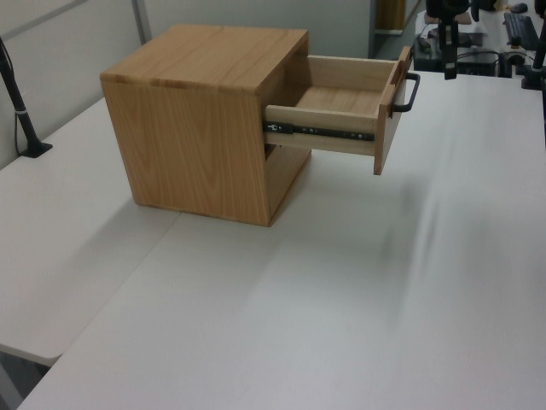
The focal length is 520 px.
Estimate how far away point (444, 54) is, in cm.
96.7
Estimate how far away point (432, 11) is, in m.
0.947
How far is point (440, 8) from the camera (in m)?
0.934
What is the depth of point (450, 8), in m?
0.929
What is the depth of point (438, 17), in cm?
94.6
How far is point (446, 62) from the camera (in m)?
1.006
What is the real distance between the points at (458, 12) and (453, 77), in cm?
13.4
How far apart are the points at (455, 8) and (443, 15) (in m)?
0.023
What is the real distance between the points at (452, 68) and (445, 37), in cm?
7.3
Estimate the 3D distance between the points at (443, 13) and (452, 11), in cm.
1.6
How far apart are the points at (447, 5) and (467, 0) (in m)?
0.043
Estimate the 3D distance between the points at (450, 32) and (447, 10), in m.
0.039
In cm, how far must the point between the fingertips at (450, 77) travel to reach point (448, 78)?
0.8
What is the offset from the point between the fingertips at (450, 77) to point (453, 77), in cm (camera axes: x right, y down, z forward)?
0.2, 0.2, -0.8
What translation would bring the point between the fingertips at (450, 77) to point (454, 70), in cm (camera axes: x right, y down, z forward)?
0.1, -1.0, -1.6
